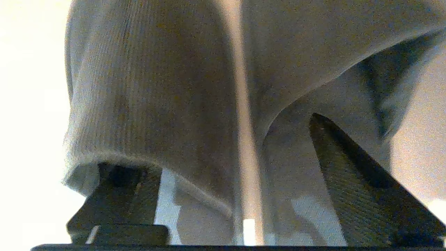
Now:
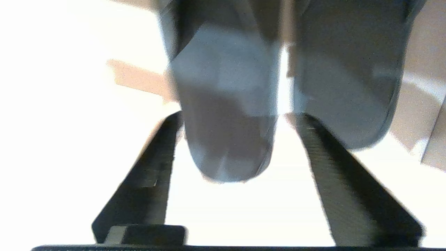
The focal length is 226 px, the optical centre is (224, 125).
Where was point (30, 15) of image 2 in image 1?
out of view
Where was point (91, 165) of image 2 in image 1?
out of view
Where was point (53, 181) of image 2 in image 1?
out of view
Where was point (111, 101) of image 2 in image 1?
[46, 220]
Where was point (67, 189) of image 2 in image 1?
out of view
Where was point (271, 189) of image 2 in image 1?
out of view
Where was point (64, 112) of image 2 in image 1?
out of view
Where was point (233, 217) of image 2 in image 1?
out of view
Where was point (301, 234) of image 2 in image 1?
out of view
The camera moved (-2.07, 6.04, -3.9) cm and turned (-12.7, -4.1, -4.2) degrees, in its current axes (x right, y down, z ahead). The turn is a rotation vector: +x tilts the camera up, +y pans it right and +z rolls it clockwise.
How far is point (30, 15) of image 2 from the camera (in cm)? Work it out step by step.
Same point in image 1: out of view, so can't triangulate
Depth by eye ≈ 19.9 cm
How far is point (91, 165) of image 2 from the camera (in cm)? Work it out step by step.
Same point in image 1: out of view, so can't triangulate
Depth by eye ≈ 29.9 cm
